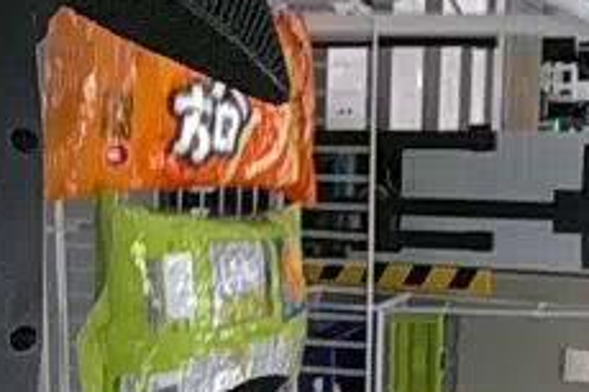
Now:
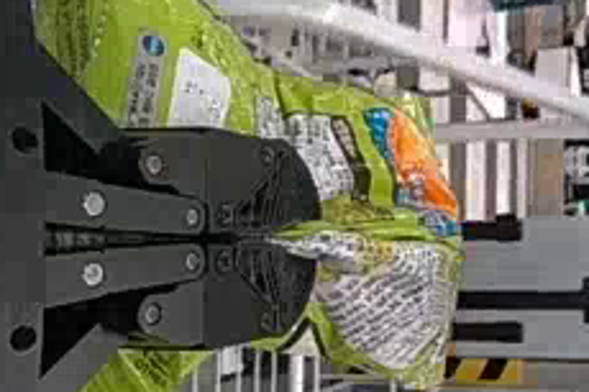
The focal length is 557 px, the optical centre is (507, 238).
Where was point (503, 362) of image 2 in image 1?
[472, 272]
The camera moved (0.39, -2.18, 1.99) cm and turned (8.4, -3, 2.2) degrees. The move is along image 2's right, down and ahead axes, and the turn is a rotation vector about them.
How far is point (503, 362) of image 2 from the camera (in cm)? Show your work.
In image 1: (472, 272)
Lens distortion: small
Without the rotation = (472, 272) rotated by (-8.4, 3, -2.2) degrees = (504, 356)
Disparity in y = 356 - 362 = -6 px, too small to triangulate
Estimated depth ~ 219.4 cm
